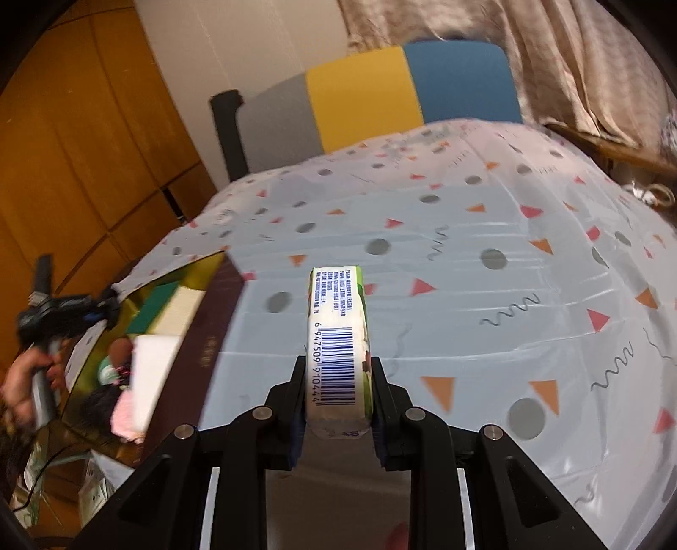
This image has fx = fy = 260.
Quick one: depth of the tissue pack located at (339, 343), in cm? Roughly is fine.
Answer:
Somewhere near 10 cm.
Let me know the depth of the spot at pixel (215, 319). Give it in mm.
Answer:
The camera is 246 mm from the spot at pixel (215, 319).
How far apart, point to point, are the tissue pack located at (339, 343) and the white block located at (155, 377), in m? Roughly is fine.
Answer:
It comes to 0.19 m.
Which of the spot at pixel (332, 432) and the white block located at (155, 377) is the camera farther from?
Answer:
The white block located at (155, 377), I'd say.
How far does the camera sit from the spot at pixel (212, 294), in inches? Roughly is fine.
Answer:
The depth is 10 in.
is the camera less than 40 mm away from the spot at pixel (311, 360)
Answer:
No
